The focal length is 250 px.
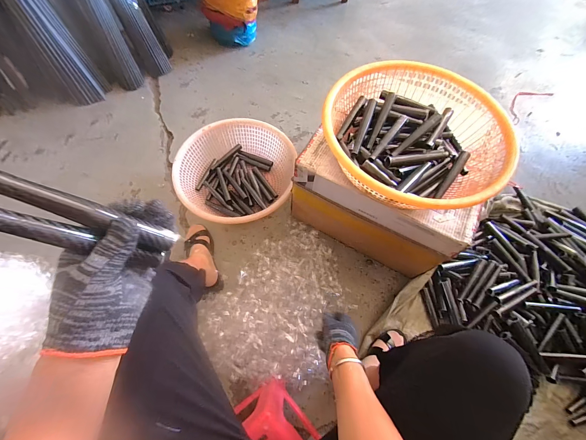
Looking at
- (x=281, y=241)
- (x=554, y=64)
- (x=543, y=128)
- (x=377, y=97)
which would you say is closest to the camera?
(x=377, y=97)

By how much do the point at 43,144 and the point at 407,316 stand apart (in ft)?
4.80

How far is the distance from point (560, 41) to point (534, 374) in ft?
5.20

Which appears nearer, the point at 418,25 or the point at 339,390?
the point at 339,390

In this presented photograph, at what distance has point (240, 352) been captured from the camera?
66.9 centimetres

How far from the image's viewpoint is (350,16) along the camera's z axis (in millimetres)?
1436

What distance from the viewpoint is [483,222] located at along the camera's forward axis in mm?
863

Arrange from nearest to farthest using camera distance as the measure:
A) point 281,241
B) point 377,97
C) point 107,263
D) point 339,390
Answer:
point 107,263, point 339,390, point 377,97, point 281,241

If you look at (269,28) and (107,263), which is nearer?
(107,263)

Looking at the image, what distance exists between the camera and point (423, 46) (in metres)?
1.29

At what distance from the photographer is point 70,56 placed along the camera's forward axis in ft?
3.36

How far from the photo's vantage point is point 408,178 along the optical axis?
0.54 meters

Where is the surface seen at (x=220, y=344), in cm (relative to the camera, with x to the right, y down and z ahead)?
(-19.0, 32.6, 66.4)

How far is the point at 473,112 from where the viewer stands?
607mm

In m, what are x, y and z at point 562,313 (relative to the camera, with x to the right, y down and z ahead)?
(0.757, 0.262, 0.711)

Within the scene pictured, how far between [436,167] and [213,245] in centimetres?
69.5

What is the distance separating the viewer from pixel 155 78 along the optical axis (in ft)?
3.78

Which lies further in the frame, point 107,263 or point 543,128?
point 543,128

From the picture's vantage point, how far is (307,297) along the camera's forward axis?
2.400ft

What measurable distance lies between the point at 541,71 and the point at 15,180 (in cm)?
186.0

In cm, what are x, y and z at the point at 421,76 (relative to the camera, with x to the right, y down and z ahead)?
(32.2, -36.1, 63.6)

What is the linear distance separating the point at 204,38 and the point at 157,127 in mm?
582

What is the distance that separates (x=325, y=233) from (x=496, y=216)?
1.979 ft
